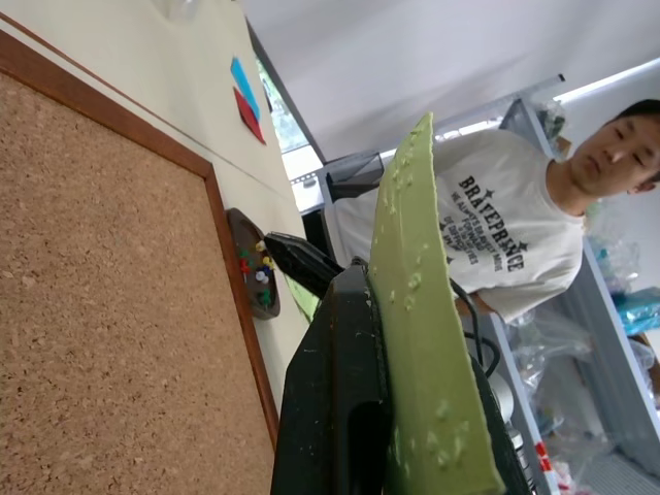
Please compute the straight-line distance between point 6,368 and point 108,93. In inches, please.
roughly 6.5 inches

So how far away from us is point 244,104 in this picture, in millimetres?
roughly 515 millimetres

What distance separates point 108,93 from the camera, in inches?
roughly 8.8 inches

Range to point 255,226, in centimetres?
roughly 37.9 centimetres

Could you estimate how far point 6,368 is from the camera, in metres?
roughly 0.121 metres

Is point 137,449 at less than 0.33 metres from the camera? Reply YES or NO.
YES

